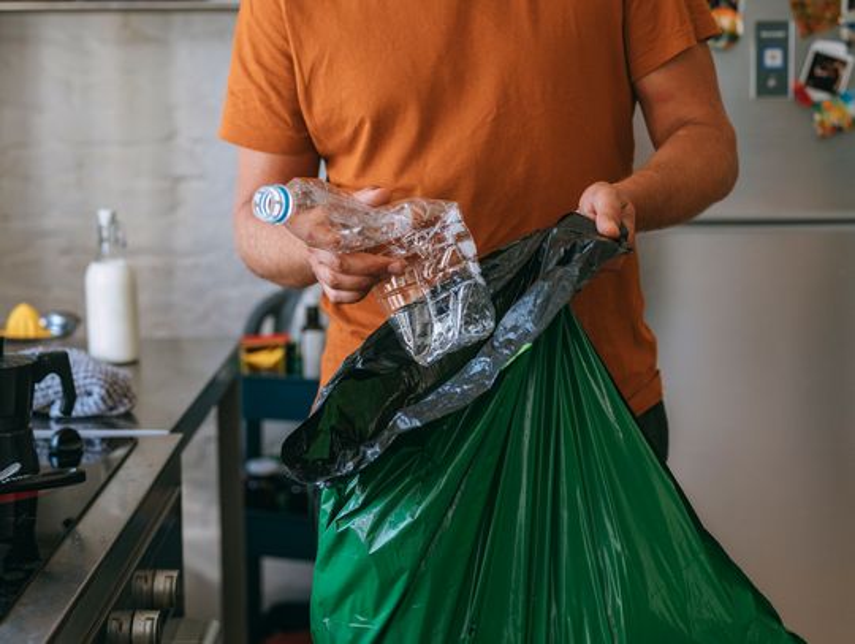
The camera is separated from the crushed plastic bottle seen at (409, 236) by 177 centimetres.
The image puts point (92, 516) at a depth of 177 centimetres.
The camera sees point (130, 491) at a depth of 186 centimetres.
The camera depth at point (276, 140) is 197 centimetres.
